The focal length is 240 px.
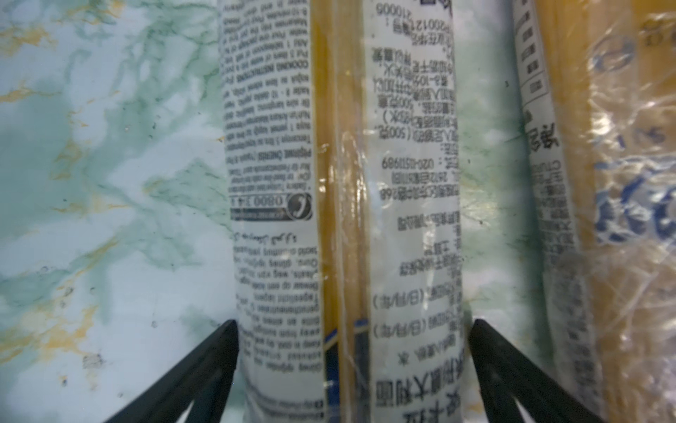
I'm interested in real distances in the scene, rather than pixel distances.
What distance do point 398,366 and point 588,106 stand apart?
9.1 cm

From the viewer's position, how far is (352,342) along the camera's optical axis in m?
0.07

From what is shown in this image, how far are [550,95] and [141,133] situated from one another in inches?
6.27

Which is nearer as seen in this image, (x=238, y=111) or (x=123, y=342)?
(x=238, y=111)

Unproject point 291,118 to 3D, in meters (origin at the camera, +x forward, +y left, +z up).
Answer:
(0.065, 0.017, 0.020)

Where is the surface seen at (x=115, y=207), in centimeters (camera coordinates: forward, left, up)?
(10.2, 10.3, -0.5)

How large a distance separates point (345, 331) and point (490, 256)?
0.07 m

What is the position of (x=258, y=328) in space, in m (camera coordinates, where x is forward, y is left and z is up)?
(0.069, 0.027, -0.036)

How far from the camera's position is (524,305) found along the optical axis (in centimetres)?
9.8

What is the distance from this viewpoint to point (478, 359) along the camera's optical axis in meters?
0.09

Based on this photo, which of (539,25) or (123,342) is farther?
(123,342)

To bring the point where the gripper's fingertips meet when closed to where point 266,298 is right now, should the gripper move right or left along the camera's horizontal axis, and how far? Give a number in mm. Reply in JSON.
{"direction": "left", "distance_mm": 24}

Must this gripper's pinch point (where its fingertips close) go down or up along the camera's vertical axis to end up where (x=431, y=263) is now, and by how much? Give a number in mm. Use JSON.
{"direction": "up", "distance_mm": 33}

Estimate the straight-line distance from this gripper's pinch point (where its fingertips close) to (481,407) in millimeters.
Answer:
62

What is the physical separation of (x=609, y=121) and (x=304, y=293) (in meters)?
0.10

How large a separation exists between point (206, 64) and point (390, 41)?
0.08m

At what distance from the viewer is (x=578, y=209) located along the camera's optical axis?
2.99 inches

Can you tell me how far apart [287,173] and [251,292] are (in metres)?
0.04

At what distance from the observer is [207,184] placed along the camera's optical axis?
0.10 m

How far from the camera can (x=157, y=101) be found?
10.2 centimetres

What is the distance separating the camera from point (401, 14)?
0.07m

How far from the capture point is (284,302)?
0.216ft

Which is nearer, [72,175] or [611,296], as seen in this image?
[611,296]

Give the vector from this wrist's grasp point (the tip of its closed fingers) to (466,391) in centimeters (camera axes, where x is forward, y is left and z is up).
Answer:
(0.4, -4.7, -2.5)

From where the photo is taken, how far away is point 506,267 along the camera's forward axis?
98mm
